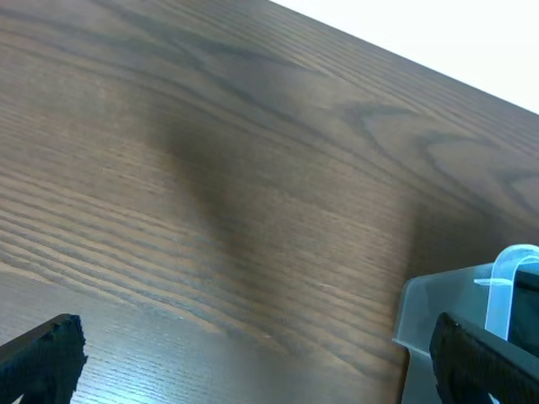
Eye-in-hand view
| the container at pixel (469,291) sideways distance from gripper | right: 16.1 cm |
| axial distance tip to the container | 14.1 cm |
